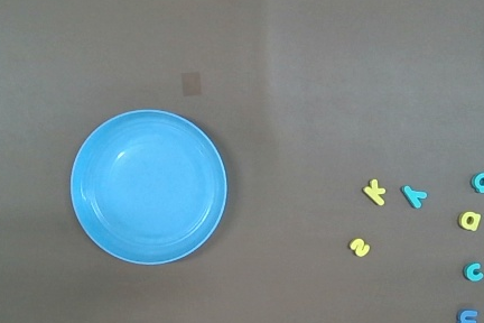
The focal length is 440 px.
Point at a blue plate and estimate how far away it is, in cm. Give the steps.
Pixel: (149, 187)
Endpoints: (71, 187), (226, 187)
Size in the image = 226 - 71 = 155 px
Real size ≈ 19.7 cm
Distance from the camera = focal length · real size / size in the image = 440 · 19.7 / 155 = 55.9 cm
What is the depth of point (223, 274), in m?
0.588
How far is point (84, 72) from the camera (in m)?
0.562
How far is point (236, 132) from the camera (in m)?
0.575
